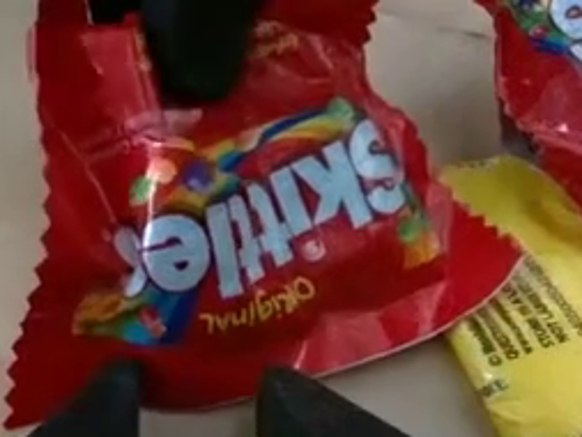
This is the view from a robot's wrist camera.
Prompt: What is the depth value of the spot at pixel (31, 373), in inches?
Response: 4.0 inches from the camera.

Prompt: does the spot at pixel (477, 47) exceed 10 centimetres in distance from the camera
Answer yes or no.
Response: yes

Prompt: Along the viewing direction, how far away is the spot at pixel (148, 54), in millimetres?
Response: I'd estimate 104 millimetres.

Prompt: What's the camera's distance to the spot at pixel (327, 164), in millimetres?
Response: About 114 millimetres.

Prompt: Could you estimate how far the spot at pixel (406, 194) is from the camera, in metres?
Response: Its depth is about 0.116 metres.

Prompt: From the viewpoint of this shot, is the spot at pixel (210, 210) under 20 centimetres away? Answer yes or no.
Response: yes

